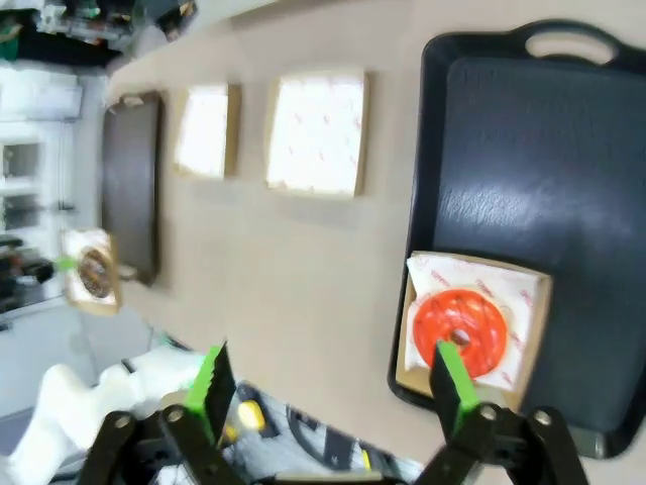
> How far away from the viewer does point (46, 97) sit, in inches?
100.2 inches.
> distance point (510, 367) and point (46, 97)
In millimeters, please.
3920 millimeters.
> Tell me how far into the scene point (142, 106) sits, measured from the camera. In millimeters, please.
636 millimeters.
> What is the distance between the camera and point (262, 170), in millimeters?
479 millimeters.
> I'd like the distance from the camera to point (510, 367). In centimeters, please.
30.0 centimeters.
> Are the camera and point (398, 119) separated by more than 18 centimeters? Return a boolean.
True
